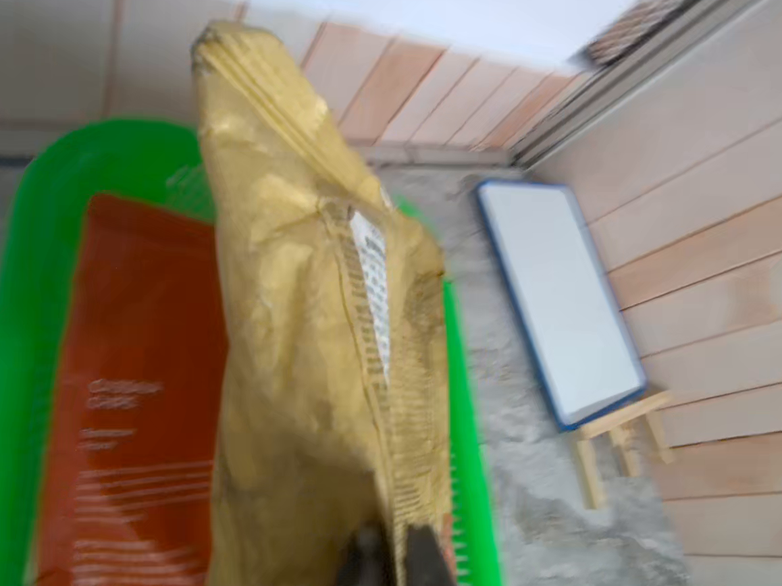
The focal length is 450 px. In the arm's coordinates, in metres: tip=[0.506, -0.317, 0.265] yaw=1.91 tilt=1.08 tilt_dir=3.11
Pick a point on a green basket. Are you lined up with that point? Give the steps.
Green basket: at (134, 159)
Where the gripper would land if lowered straight down: (164, 544)
Gap right in the image ≈ -0.069 m
Gap up in the image ≈ 0.165 m
Image right, in the arm's axes = (cos(yaw), sin(yaw)) = (cos(1.91), sin(1.91)) = (-0.333, 0.943)
Image up, in the arm's axes = (-sin(yaw), cos(yaw)) = (-0.943, -0.333)
Move = gap right * image right + gap up * image up = -0.069 * (-0.333, 0.943) + 0.165 * (-0.943, -0.333) = (-0.133, -0.120) m
New position = tip + move = (0.506, -0.317) + (-0.133, -0.120) = (0.373, -0.437) m
Distance to move = sqrt((-0.133)^2 + (-0.120)^2) = 0.179 m
Lined up (within 0.02 m)? 0.179 >= 0.02, so no
